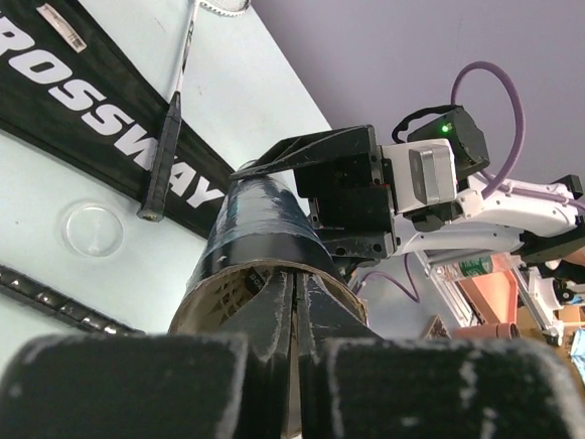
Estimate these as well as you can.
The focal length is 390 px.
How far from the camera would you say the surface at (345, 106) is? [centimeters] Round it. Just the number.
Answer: 85
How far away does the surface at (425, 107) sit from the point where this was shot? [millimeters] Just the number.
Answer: 769
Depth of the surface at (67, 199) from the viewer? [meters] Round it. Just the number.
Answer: 0.44
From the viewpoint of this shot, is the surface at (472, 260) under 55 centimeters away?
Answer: No.
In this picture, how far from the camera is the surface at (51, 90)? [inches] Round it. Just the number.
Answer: 18
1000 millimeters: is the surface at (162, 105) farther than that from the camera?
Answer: No.
